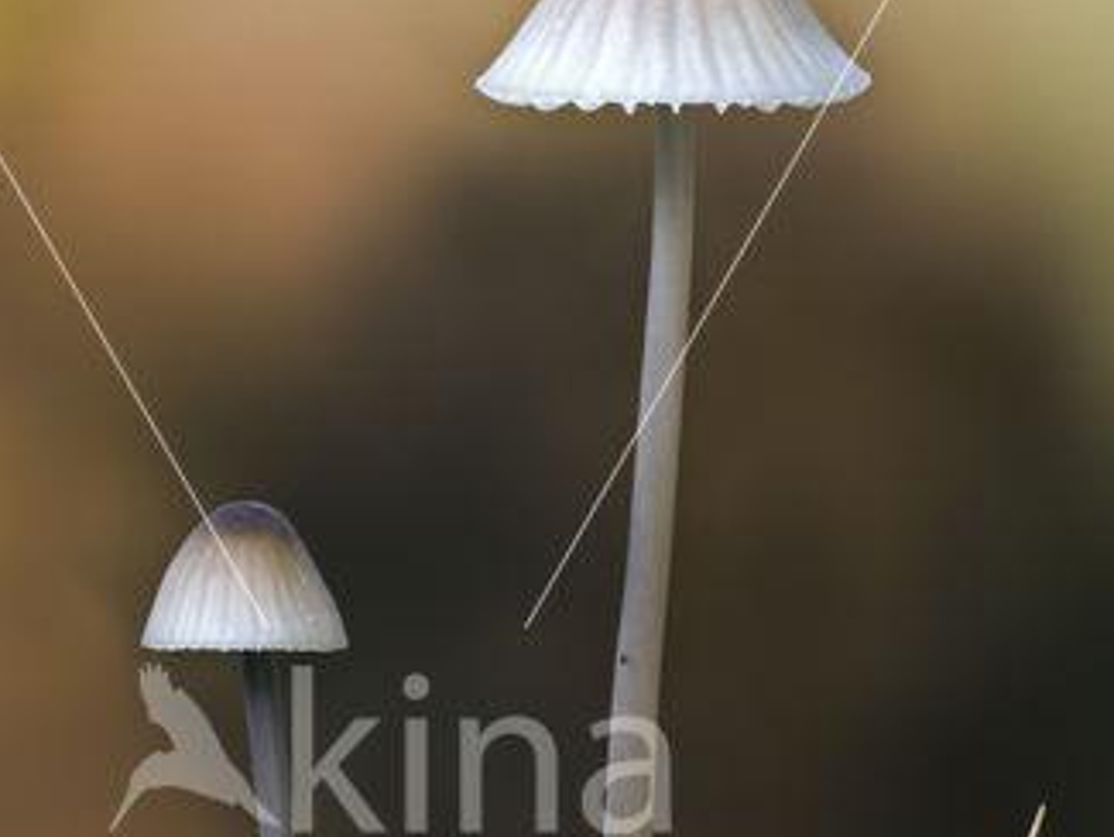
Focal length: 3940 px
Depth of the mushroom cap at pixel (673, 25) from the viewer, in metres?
0.159 metres
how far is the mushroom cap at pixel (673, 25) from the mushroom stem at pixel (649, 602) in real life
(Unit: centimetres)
2.4 centimetres
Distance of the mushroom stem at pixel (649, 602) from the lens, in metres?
0.166 metres
